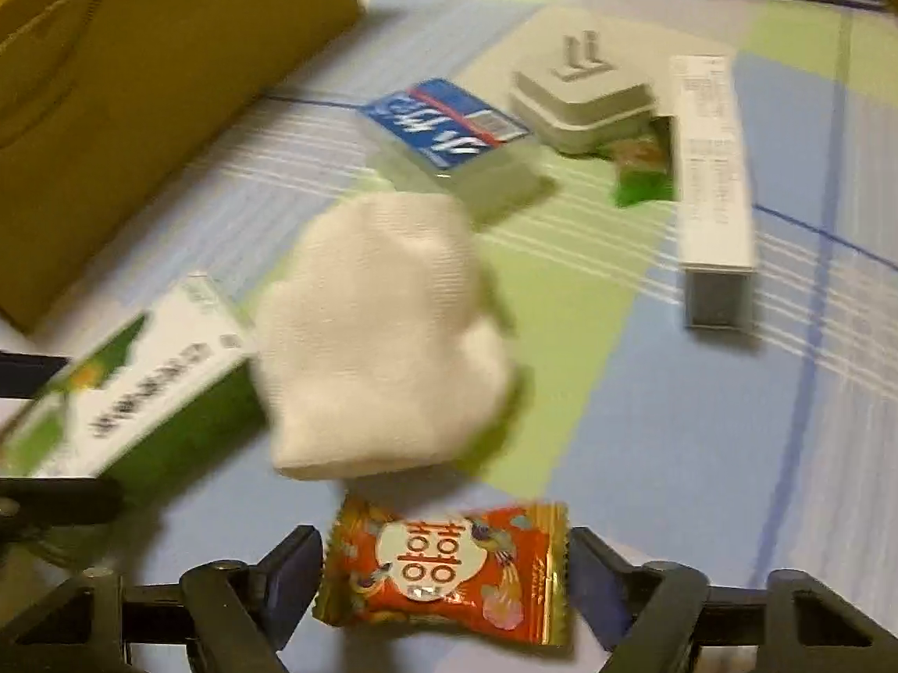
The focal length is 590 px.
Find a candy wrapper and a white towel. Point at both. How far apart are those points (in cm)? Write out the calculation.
Candy wrapper: at (489, 571), depth ≈ 13.6 cm
White towel: at (381, 367), depth ≈ 17.2 cm
Difference in the image plane ≈ 5.9 cm
Depth difference = 17.2 - 13.6 = 3.6 cm
Total distance = √(difference in the image plane² + depth difference²) = √(5.9² + 3.6²) = 6.9 cm
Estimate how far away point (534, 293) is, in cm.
22.6
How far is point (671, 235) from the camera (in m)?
0.234
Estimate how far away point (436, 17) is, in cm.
37.0
